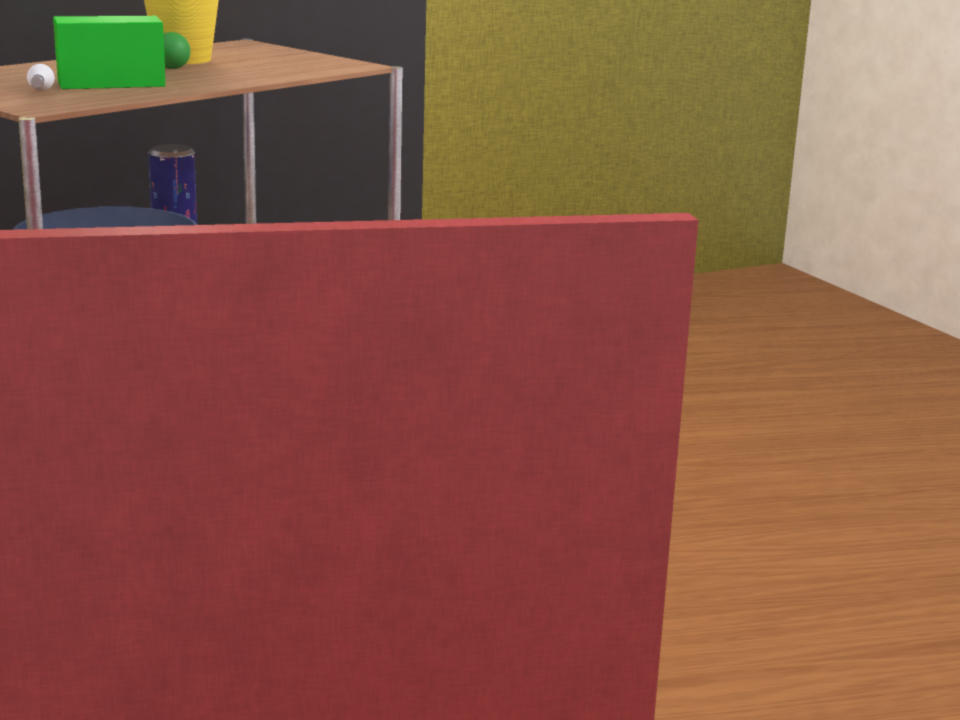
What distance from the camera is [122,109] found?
1.397 meters

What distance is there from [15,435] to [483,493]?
0.329 metres

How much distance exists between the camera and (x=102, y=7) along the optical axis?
73.81 inches

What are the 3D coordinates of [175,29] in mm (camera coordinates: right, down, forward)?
(-337, -366, 1610)

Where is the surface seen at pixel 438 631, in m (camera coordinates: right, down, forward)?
(-0.031, 0.204, 1.094)

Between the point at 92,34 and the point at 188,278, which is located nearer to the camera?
the point at 188,278

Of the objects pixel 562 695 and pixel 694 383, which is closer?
pixel 562 695

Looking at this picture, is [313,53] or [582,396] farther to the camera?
[313,53]

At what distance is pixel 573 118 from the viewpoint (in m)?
4.427

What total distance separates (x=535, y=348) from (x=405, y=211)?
3.473 feet

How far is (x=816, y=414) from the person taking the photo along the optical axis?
3712mm

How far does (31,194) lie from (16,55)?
61.2 centimetres

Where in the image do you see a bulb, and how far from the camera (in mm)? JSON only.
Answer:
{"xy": [40, 77], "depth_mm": 1423}

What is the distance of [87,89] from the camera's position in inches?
57.74

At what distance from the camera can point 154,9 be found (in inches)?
63.27

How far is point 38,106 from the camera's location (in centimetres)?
137.7

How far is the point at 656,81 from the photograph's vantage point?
4520 millimetres

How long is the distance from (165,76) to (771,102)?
137.39 inches
